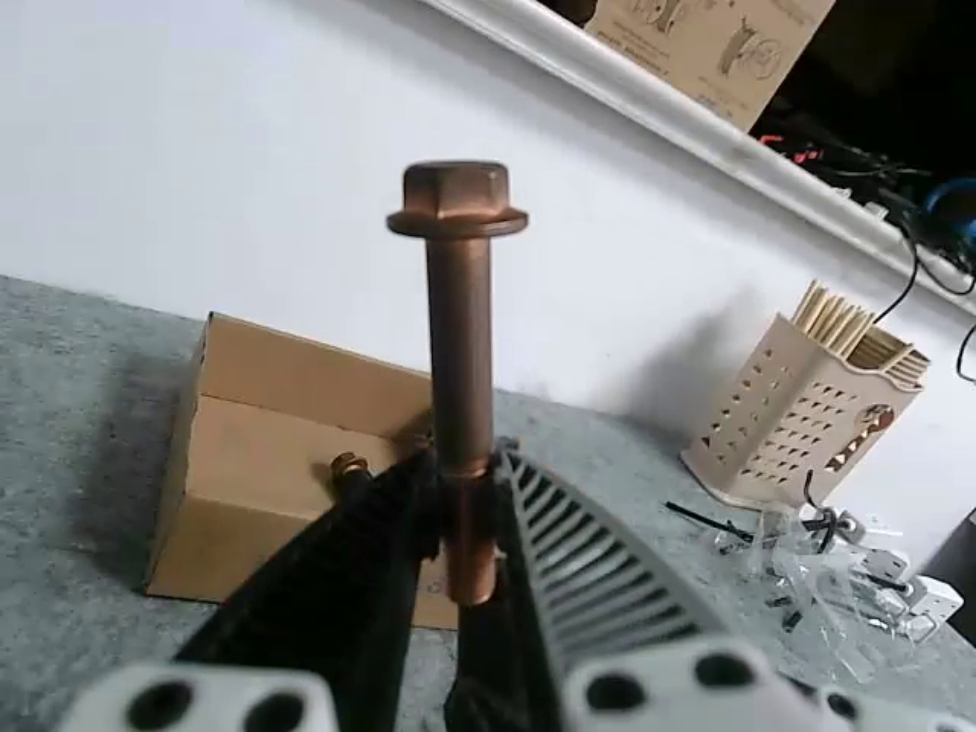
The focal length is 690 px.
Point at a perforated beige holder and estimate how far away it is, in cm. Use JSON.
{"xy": [801, 410], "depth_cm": 57.6}
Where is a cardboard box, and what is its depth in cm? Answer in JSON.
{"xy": [276, 403], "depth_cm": 39.6}
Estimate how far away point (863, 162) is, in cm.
67.4
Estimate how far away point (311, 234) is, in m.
0.457
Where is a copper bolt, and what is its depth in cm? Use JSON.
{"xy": [455, 202], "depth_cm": 9.8}
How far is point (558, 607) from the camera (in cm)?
8.7
